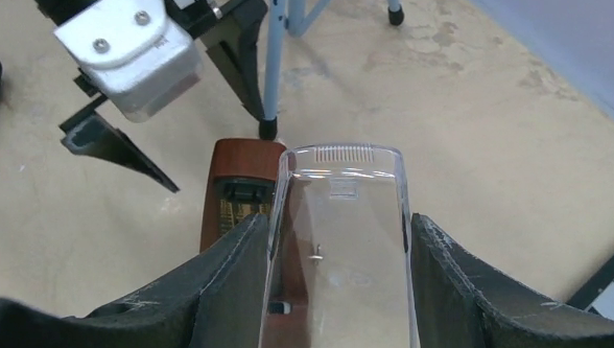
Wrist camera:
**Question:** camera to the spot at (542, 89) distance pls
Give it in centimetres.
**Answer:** 53.4 centimetres

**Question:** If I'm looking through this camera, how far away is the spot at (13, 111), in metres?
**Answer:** 0.479 metres

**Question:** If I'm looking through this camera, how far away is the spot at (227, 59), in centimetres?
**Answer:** 31.2 centimetres

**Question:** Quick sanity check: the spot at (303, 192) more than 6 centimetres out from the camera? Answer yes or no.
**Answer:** yes

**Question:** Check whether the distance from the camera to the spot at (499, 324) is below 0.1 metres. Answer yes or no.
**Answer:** yes

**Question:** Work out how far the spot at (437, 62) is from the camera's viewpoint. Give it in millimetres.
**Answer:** 546 millimetres

